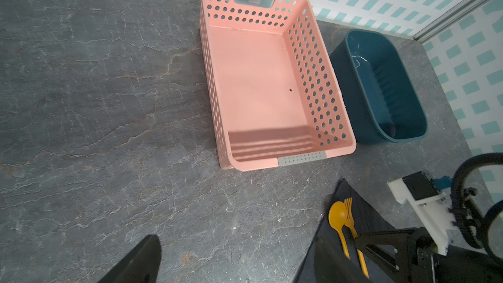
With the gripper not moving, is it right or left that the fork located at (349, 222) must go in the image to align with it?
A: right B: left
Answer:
B
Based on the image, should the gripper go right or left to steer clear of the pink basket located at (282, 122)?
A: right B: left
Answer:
B
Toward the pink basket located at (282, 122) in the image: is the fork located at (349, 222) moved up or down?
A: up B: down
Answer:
A
